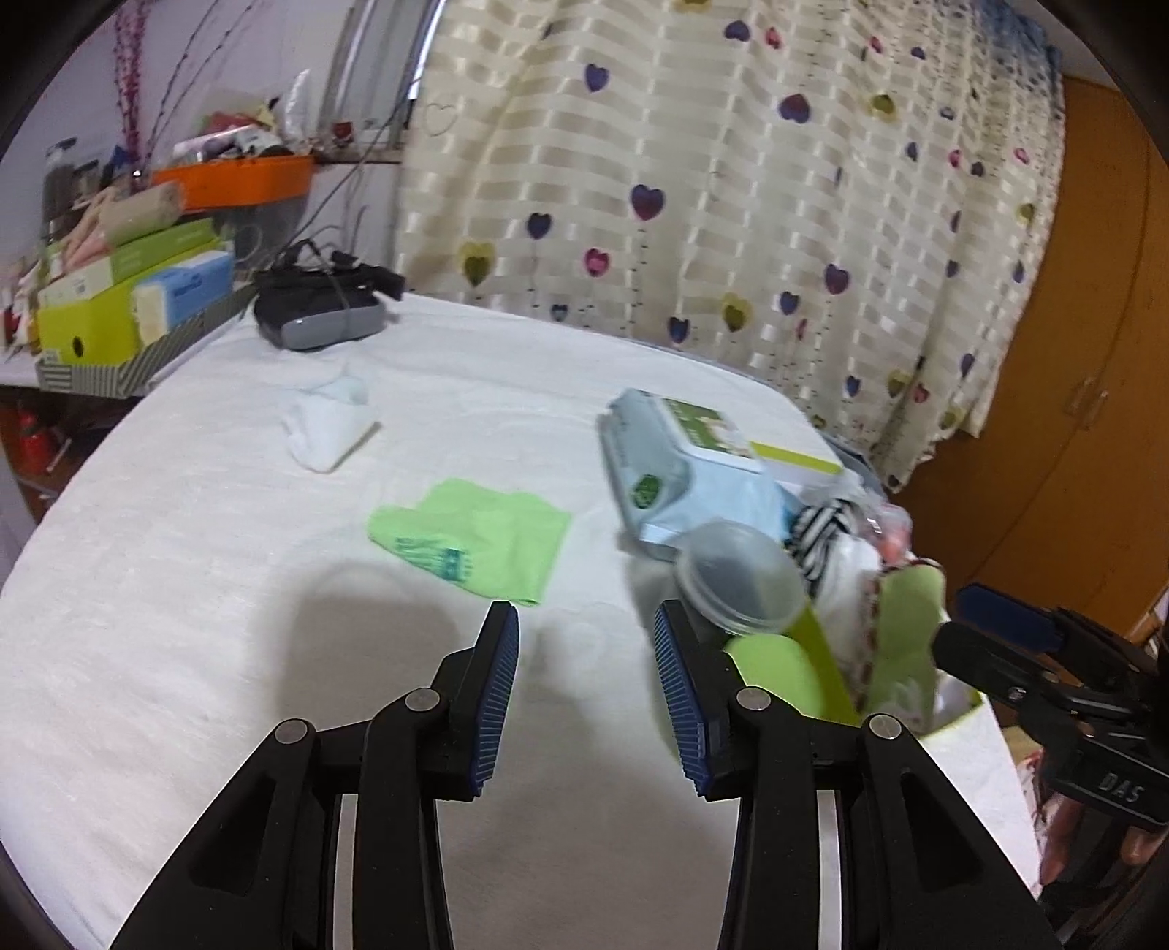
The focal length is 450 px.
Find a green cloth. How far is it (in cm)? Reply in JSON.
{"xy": [489, 542], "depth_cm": 25.2}
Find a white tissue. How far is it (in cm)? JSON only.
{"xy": [326, 420], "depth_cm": 24.9}
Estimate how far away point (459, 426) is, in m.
0.34
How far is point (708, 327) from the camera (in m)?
0.77
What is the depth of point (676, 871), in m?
0.14
